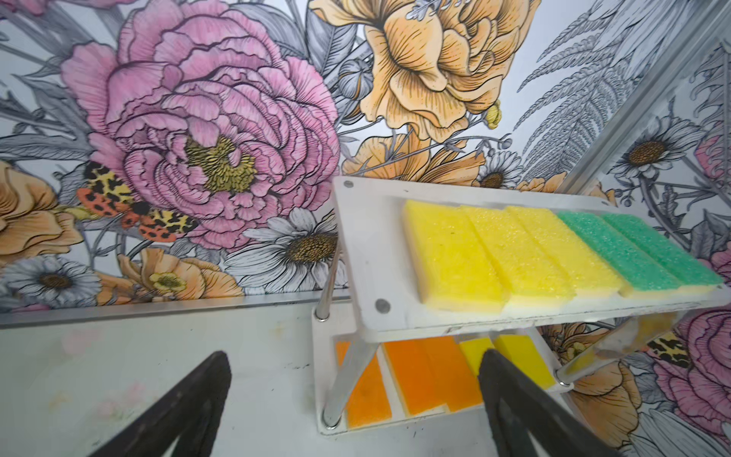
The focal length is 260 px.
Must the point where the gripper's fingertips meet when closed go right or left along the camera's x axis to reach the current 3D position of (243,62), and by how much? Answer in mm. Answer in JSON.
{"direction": "left", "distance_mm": 142}

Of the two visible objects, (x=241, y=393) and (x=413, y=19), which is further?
(x=241, y=393)

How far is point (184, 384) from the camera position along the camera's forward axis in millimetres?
76

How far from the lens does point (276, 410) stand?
1.409ft

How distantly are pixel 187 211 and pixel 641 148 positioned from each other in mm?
844

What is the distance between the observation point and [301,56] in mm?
329

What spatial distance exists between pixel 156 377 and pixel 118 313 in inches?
6.34

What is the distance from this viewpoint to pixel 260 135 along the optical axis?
376mm

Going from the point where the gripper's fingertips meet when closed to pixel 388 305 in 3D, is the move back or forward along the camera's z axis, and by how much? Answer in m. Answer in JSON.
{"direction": "forward", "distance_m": 0.113}

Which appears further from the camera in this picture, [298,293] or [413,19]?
[298,293]

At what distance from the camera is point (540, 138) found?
509 mm

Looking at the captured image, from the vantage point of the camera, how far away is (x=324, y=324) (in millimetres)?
487

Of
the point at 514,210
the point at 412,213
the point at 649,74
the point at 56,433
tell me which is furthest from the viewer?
the point at 649,74

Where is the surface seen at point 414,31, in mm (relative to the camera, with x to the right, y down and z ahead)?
(76, -238, 342)

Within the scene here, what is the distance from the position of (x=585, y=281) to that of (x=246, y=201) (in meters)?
0.46

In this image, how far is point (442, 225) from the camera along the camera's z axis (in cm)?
26.4

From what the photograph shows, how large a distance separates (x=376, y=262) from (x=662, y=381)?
0.62 metres

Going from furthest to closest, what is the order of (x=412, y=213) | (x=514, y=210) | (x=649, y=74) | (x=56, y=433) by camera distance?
(x=649, y=74)
(x=56, y=433)
(x=514, y=210)
(x=412, y=213)

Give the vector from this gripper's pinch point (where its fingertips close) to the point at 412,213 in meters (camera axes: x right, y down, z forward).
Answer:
(0.057, -0.058, 0.175)

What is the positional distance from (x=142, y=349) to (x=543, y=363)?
73.9 cm

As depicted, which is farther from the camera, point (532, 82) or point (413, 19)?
point (532, 82)

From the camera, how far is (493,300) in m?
0.21

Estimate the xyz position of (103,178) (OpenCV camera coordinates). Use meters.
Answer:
(-0.359, -0.057, 0.362)

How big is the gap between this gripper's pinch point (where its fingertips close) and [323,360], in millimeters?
389

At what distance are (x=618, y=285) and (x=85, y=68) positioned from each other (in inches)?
24.31

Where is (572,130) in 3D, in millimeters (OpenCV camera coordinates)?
(433, -171, 515)

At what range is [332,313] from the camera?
508mm
